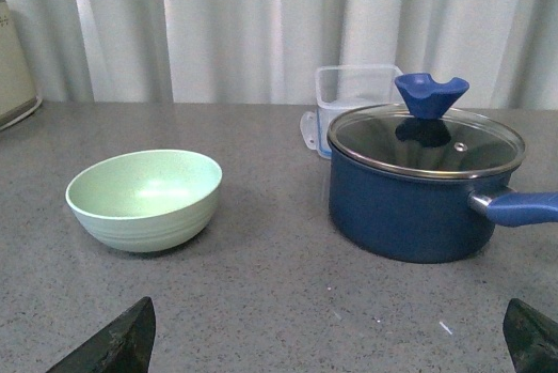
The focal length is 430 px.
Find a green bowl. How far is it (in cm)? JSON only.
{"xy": [142, 202], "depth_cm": 42.2}
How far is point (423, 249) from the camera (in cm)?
35.0
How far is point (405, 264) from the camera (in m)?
0.359
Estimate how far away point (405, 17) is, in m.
0.691
